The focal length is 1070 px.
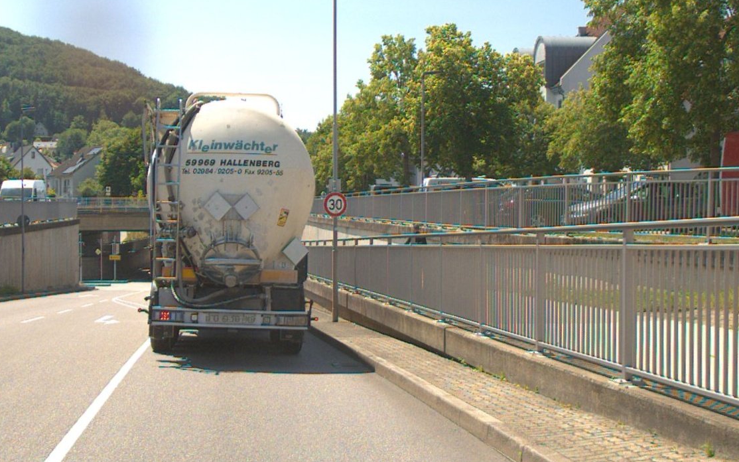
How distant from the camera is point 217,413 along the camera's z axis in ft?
34.5

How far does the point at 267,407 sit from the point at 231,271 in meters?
4.47

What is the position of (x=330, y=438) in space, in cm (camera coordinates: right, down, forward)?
(-34, 169, 912)

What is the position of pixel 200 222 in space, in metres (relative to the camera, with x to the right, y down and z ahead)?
(-2.42, -0.13, 15.20)

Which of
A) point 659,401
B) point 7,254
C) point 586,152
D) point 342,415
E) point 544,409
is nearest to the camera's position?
point 659,401

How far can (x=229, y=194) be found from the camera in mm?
15128

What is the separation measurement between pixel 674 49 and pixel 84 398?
58.5 feet

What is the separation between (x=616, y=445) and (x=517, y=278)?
4.87m

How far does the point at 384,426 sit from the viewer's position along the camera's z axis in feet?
32.4

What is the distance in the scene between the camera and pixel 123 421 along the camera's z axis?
9.74 metres

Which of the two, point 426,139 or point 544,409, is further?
point 426,139

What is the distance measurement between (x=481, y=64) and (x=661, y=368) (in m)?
32.3

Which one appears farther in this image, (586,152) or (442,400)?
(586,152)

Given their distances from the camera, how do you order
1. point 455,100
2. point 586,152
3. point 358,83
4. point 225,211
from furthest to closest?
1. point 586,152
2. point 358,83
3. point 455,100
4. point 225,211

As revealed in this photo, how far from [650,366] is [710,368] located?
1.10 m

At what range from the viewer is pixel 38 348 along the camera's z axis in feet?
58.5

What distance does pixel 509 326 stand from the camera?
42.4 feet

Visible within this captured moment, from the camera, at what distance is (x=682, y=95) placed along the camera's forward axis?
2502cm

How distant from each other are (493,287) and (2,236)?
36319 millimetres

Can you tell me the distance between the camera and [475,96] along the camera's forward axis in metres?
40.0

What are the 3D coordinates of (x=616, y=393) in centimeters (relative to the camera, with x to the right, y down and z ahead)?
(205, 129, 906)

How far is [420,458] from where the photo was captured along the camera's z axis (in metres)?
8.30

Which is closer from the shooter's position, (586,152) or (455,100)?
(455,100)
